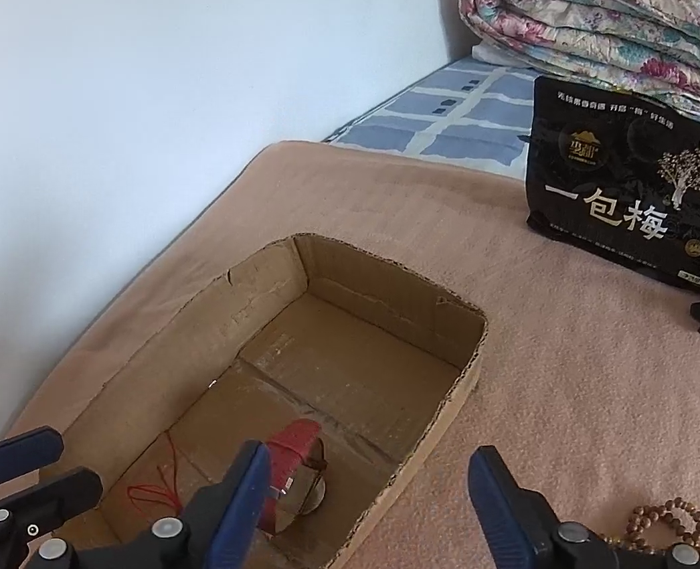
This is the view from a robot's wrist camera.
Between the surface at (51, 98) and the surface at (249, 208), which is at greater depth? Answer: the surface at (249, 208)
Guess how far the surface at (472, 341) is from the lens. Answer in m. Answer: approximately 0.237 m
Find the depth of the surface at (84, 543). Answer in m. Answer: approximately 0.171 m
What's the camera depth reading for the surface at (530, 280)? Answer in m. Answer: approximately 0.317 m
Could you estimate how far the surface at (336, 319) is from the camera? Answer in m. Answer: approximately 0.311 m
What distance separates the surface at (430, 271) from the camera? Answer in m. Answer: approximately 0.344 m
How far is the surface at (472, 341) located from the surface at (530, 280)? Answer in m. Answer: approximately 0.116 m
